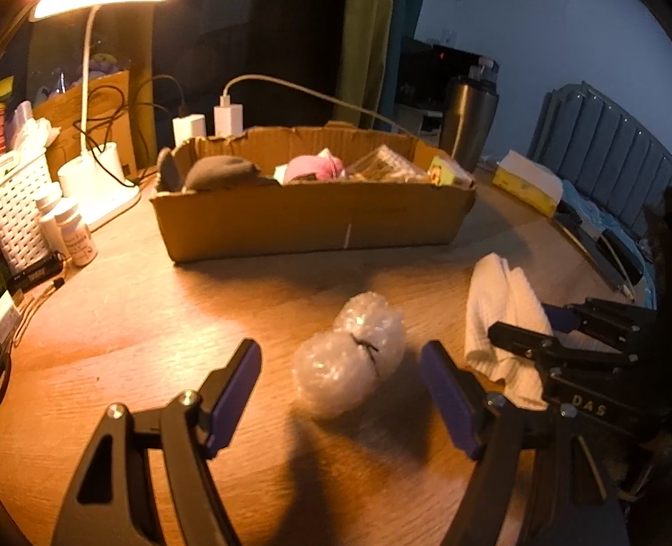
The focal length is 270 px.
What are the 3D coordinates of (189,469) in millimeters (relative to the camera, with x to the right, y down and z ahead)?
(-35, 47, 45)

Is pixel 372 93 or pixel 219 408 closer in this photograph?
pixel 219 408

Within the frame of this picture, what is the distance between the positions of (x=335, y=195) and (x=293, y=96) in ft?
2.760

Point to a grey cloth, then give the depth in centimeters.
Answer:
[222,173], 13.4 centimeters

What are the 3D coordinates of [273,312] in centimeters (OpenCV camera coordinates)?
(-4.1, 2.6, 17.4)

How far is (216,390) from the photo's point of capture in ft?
0.250

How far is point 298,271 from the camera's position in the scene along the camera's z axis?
0.203m

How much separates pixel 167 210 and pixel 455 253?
24.3 centimetres

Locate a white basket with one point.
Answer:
(14, 211)

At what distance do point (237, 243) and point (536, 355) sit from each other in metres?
0.217

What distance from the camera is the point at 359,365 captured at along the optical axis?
10.9 centimetres

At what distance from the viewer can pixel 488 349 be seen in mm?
156

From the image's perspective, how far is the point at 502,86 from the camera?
1307mm

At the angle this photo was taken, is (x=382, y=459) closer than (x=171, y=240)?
Yes

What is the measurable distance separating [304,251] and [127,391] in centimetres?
16.8

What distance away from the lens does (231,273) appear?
19.5 centimetres

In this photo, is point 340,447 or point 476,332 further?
point 476,332

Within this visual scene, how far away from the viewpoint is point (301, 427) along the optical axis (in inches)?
4.80

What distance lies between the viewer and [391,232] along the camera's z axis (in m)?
0.219

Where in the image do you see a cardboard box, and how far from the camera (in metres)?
(315, 220), 0.192 metres
